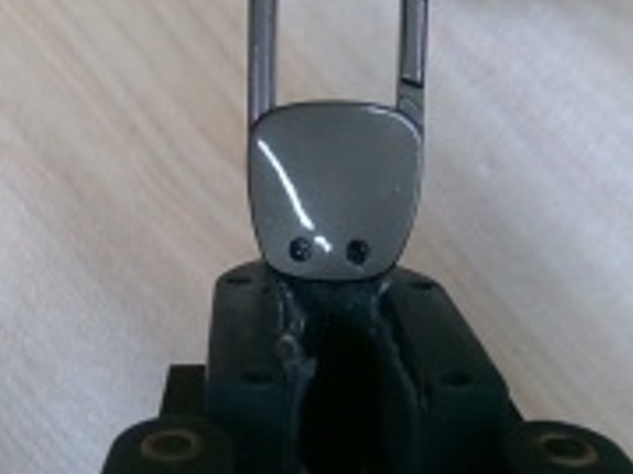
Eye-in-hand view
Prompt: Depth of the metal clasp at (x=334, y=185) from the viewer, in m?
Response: 0.087

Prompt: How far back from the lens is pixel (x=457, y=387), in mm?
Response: 76

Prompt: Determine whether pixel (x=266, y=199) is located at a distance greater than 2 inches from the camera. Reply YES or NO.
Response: YES.

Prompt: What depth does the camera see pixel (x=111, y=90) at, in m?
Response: 0.170

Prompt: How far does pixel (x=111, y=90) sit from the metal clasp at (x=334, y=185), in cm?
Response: 9.9

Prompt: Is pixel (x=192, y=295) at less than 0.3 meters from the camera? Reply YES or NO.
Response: YES.

